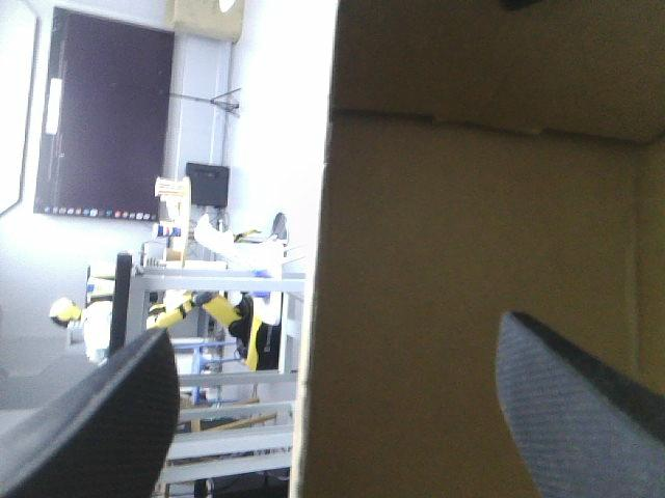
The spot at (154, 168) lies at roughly 4.32 metres from the camera.
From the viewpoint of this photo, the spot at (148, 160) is 4.31 metres away.
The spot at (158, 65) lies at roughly 4.38 metres from the camera.
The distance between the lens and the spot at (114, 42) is 4.26 metres.
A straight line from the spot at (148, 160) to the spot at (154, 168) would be 0.08 metres long.
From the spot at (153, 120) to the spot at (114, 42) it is 0.70 metres.
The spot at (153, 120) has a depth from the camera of 4.34 metres.
